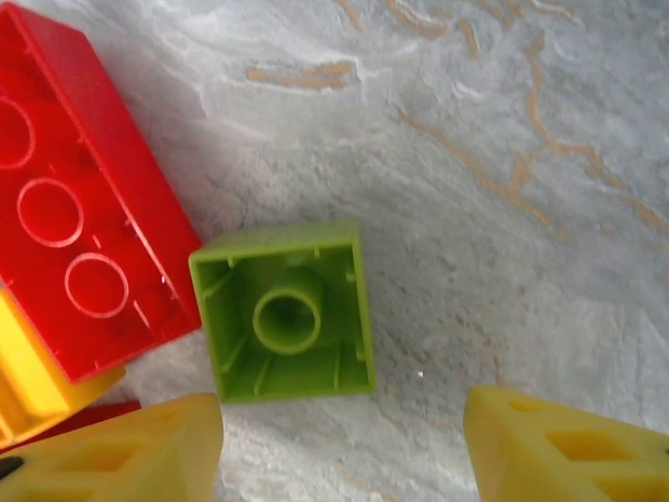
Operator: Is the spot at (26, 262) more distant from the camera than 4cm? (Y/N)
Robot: Y
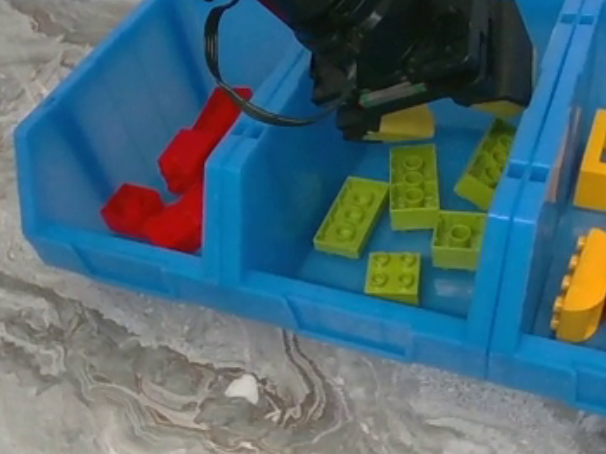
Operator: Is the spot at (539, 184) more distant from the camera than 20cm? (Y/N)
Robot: Y
